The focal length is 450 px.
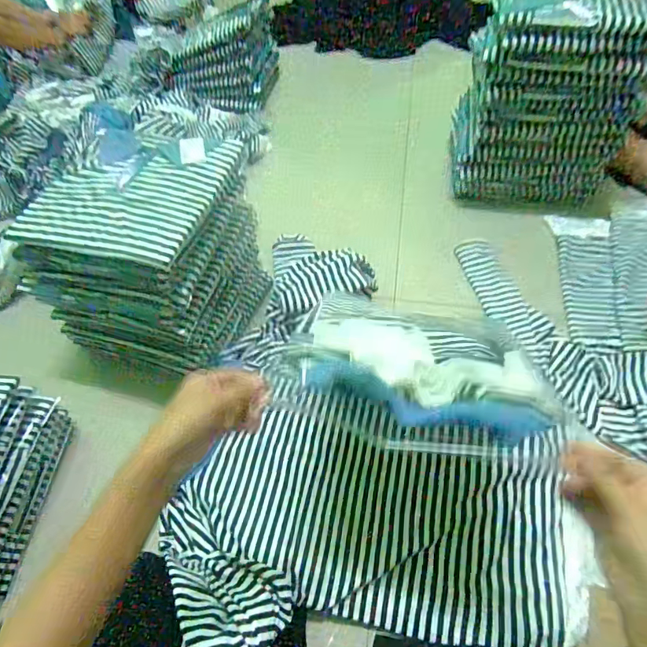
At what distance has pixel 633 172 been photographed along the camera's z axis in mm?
1041

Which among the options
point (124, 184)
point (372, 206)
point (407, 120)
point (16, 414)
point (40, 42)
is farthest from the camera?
point (40, 42)

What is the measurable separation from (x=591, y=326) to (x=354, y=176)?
64.0 cm

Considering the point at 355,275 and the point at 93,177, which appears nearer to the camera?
the point at 93,177

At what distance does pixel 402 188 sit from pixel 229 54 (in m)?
0.59

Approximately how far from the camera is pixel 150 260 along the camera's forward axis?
22.53 inches

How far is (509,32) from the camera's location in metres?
0.87

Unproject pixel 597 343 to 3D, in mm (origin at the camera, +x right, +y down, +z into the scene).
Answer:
(446, 44, 808)

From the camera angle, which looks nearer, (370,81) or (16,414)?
(16,414)

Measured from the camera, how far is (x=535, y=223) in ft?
3.31

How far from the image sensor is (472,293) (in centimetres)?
90.0

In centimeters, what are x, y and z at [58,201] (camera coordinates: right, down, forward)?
(-37.7, -16.6, 62.1)

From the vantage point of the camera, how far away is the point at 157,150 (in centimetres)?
70.3

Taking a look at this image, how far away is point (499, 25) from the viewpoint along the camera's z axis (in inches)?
34.19

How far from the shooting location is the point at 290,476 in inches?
24.47

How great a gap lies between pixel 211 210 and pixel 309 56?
1.04 meters

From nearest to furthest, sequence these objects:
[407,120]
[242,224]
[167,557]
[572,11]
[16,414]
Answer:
[167,557]
[16,414]
[242,224]
[572,11]
[407,120]

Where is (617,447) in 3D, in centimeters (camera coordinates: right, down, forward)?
(41.8, 18.8, 68.4)

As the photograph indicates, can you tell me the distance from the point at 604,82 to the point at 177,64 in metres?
0.97

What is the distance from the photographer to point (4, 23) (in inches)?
56.53

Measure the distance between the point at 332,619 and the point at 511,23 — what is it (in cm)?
96.1

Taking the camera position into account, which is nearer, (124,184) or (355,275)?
(124,184)

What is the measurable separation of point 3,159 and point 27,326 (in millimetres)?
452
